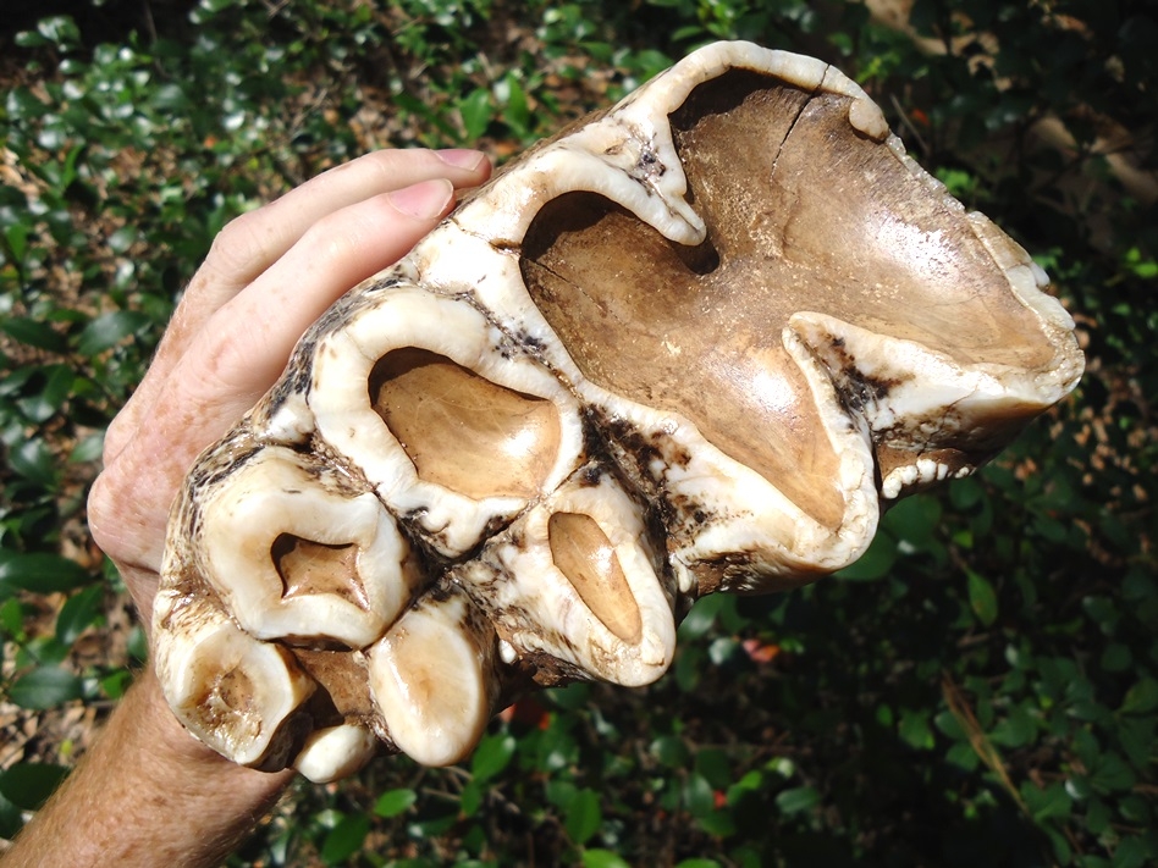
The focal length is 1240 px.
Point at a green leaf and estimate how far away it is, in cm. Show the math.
Location: (45, 689)
Edge pixels: (9, 694), (81, 683)
Apparent size = √((81 − 9)² + (694 − 683)²) = 73 px
True size ≈ 2.5 cm
Depth = focal length × true size / apparent size = 1240 × 2.5 / 73 = 42.5 cm
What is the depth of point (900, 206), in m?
0.29
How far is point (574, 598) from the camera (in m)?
0.27
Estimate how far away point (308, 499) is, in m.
0.26
